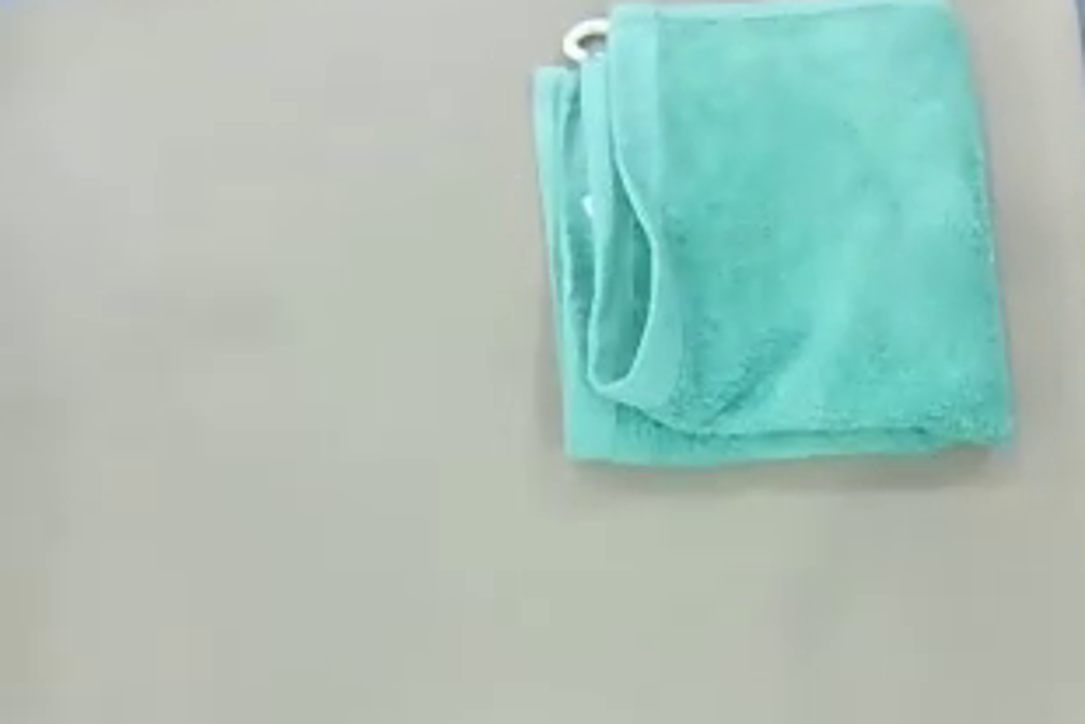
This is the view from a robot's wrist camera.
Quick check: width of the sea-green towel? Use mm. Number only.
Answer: 174
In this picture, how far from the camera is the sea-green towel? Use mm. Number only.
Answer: 477
